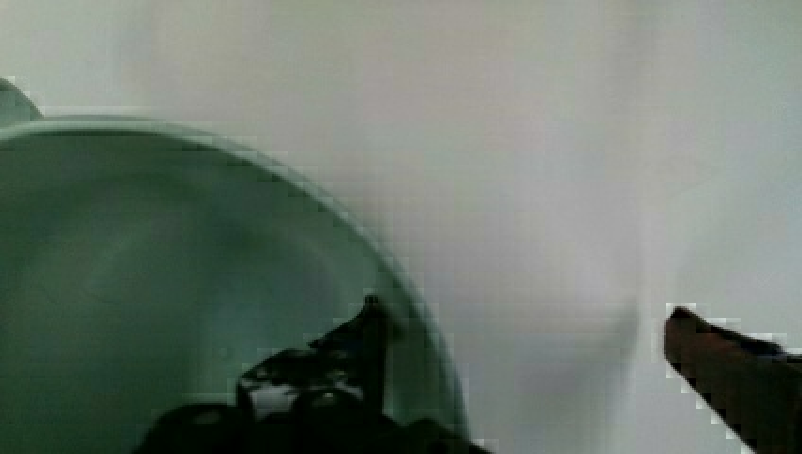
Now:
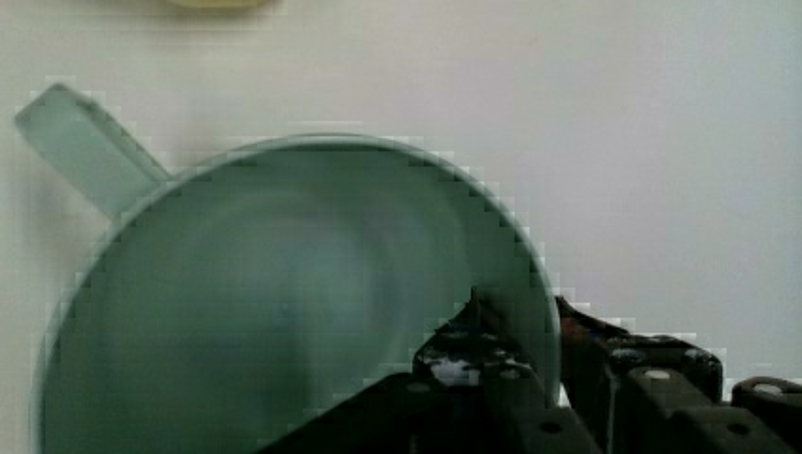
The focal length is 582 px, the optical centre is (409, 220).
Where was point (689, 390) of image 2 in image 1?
on the gripper
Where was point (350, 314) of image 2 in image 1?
out of view
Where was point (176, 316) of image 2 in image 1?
out of view
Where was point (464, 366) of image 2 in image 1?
on the gripper
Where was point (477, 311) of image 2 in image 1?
on the gripper
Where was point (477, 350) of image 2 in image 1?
on the gripper
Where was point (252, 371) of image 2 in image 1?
out of view
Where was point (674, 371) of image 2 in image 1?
on the gripper
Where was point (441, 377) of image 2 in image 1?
on the gripper
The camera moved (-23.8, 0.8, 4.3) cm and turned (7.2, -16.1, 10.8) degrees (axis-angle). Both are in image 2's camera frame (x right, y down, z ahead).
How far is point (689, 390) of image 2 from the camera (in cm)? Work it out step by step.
Match in image 1: it moves with the camera, so can't triangulate
Depth by eye ≈ 11.0 cm
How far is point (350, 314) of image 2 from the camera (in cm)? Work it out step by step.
Match in image 1: out of view, so can't triangulate
Depth by eye ≈ 20.6 cm
